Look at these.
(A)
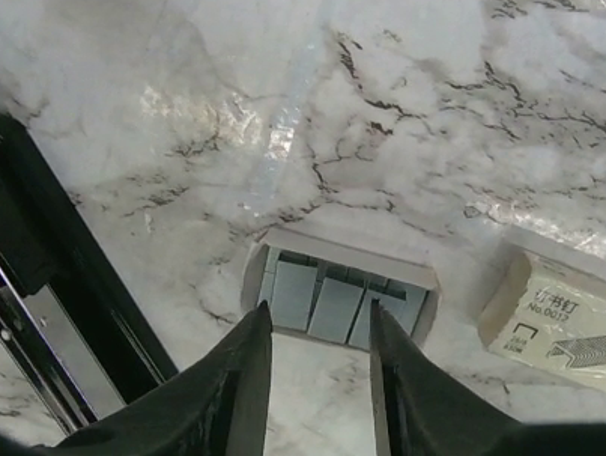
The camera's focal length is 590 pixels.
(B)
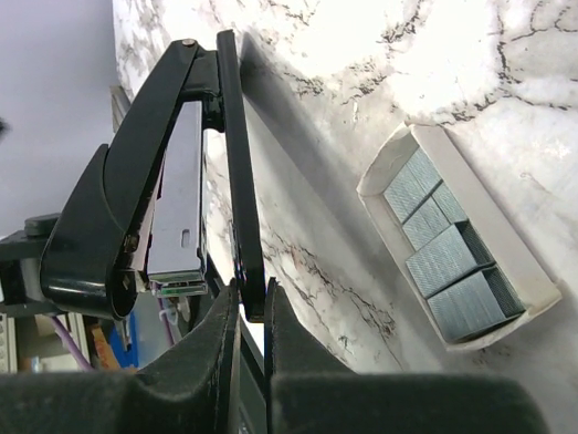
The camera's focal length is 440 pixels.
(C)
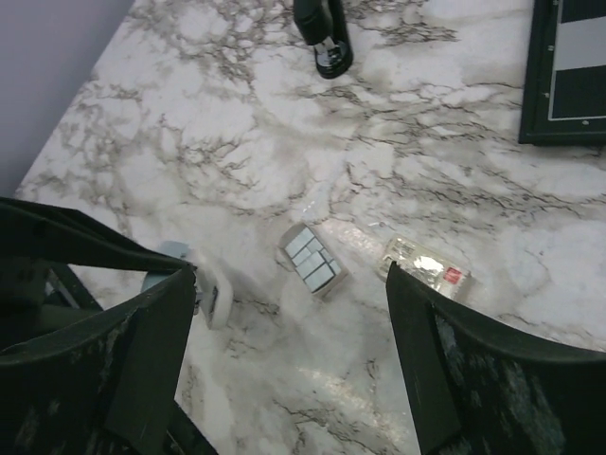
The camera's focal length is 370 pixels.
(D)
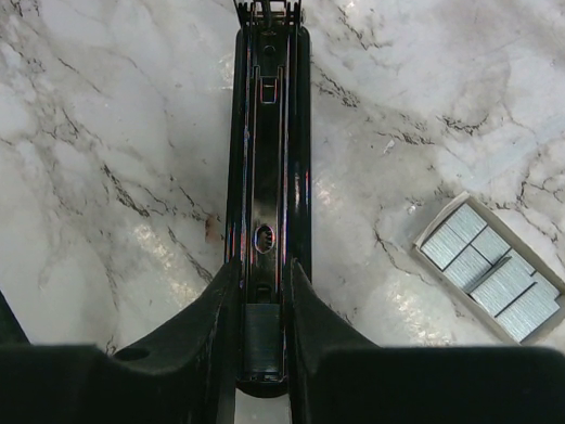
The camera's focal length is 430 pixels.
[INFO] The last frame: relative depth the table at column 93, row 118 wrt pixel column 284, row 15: 0.035 m.
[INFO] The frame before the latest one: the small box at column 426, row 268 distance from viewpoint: 0.236 m.
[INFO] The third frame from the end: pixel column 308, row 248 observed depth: 0.199 m.
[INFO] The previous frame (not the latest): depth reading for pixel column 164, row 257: 0.206 m.
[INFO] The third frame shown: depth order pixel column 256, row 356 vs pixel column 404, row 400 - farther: Pixel column 256, row 356.
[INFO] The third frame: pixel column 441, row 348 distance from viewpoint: 0.092 m.
